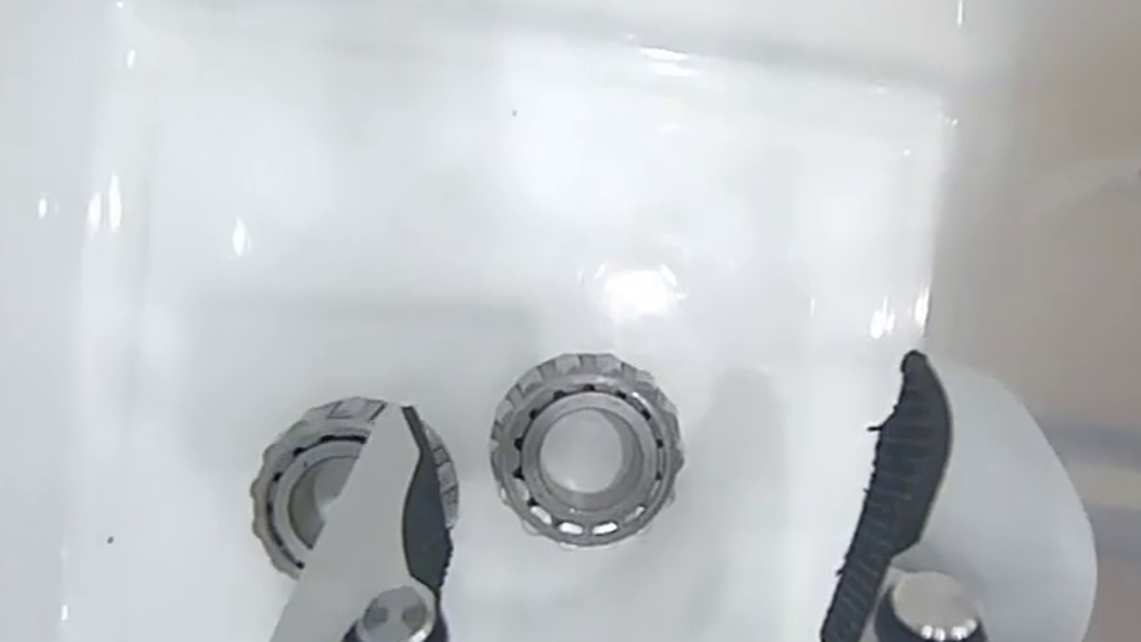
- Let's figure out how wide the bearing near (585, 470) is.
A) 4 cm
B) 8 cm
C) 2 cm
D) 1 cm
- A) 4 cm
